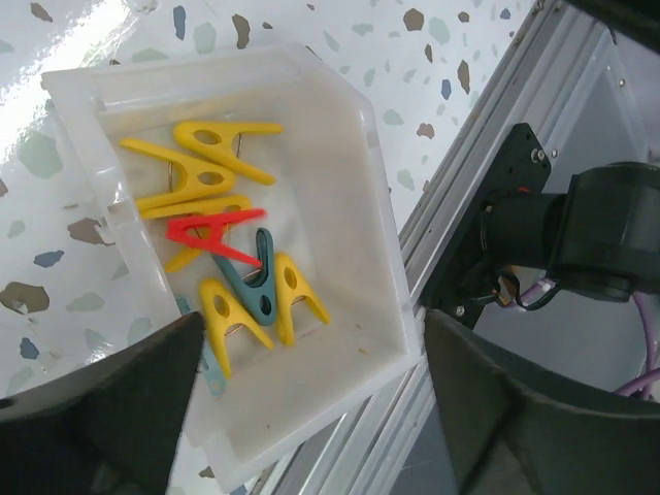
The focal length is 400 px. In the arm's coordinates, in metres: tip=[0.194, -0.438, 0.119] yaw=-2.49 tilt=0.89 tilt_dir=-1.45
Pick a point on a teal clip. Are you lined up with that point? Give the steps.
Teal clip: at (255, 291)
Spot straight below the gripper: (230, 278)
Offset right in the picture ≈ 0.013 m
Offset up in the picture ≈ -0.008 m
Picture right, in the arm's axes = (cos(yaw), sin(yaw)) = (cos(-2.49), sin(-2.49)) = (-0.795, -0.606)
Picture up, in the arm's axes = (-sin(yaw), cos(yaw)) = (0.606, -0.795)
Move = offset right × picture right + offset up × picture up = 0.013 × (-0.795, -0.606) + (-0.008) × (0.606, -0.795) = (-0.015, -0.002) m
Goal = tip + move = (0.194, -0.438) + (-0.015, -0.002) = (0.179, -0.440) m
Length of the move = √((-0.015)² + (-0.002)²) = 0.015 m
Lined up (within 0.02 m)? 0.015 < 0.02, so yes
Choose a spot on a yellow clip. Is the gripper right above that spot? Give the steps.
Yellow clip: at (219, 133)
Spot straight below the gripper: (230, 278)
Offset right in the picture ≈ -0.006 m
Offset up in the picture ≈ 0.079 m
Picture right, in the arm's axes = (cos(yaw), sin(yaw)) = (cos(-2.49), sin(-2.49)) = (-0.795, -0.606)
Picture up, in the arm's axes = (-sin(yaw), cos(yaw)) = (0.606, -0.795)
Move = offset right × picture right + offset up × picture up = -0.006 × (-0.795, -0.606) + 0.079 × (0.606, -0.795) = (0.053, -0.059) m
Goal = tip + move = (0.194, -0.438) + (0.053, -0.059) = (0.247, -0.497) m
Length of the move = √(0.053² + (-0.059)²) = 0.079 m
Lined up (within 0.02 m)? 0.079 ≥ 0.02, so no
